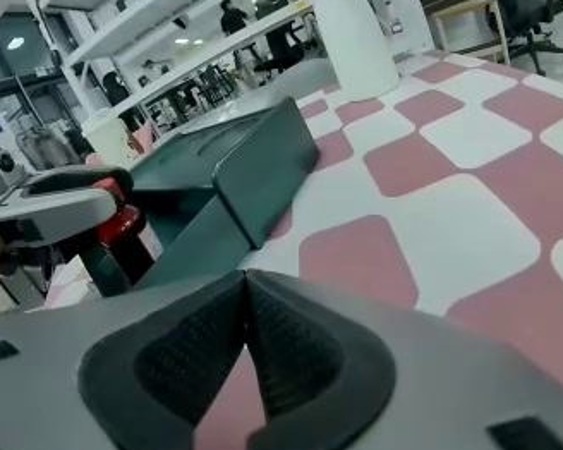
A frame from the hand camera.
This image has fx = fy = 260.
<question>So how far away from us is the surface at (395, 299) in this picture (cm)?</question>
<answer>14.6cm</answer>
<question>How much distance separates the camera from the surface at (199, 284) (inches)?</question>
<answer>4.0in</answer>
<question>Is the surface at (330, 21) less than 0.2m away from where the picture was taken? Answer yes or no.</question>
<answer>no</answer>
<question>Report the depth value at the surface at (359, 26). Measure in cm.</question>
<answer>28.6cm</answer>
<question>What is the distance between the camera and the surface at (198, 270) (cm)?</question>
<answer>18.9cm</answer>
